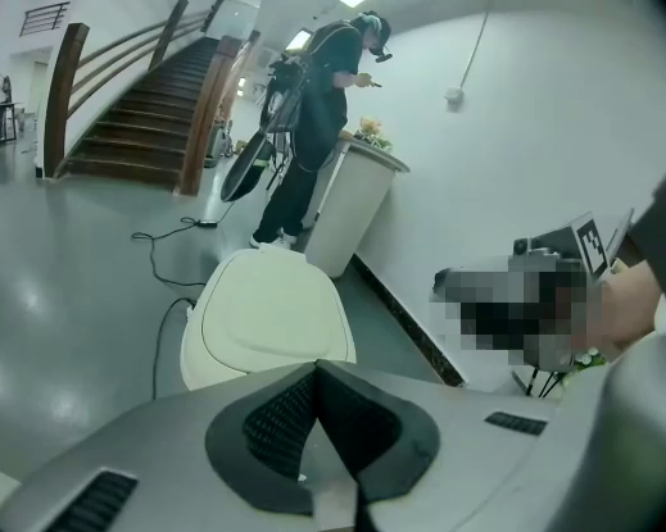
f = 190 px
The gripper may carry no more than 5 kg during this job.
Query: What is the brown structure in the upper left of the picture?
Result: A staircase
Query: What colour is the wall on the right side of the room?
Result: White
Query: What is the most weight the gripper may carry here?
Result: The gripper may carry at most 5 kg.
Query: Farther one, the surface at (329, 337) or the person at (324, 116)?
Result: person at (324, 116)
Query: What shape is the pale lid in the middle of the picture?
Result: A rounded rectangle
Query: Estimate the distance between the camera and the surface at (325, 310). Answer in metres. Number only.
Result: 0.295
